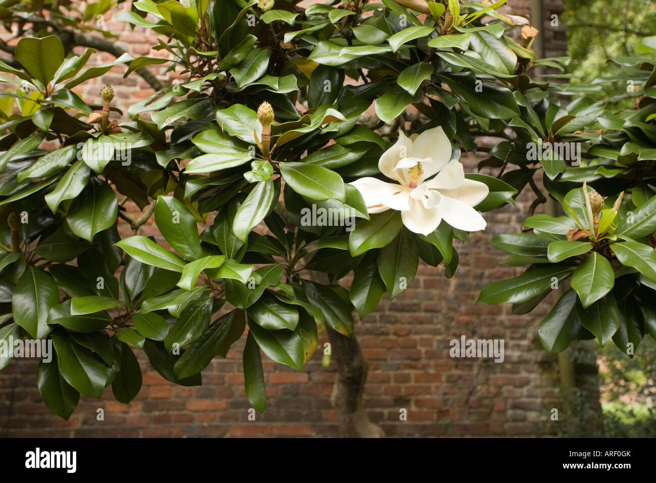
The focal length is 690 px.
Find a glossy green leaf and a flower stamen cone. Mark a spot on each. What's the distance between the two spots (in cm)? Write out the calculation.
Glossy green leaf: pixel (34, 301), depth ≈ 118.9 cm
Flower stamen cone: pixel (266, 126), depth ≈ 112.3 cm
Offset across the image ≈ 50.1 cm
Depth offset = 118.9 − 112.3 = 6.6 cm
Total distance = √(offset across the image² + depth offset²) = √(50.1² + 6.6²) = 50.5 cm
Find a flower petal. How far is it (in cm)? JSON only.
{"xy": [382, 194], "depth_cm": 112.3}
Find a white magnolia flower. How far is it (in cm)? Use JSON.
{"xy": [423, 190], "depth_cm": 111.8}
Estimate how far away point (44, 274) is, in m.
1.24
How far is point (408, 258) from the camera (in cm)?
117.3
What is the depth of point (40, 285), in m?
1.22
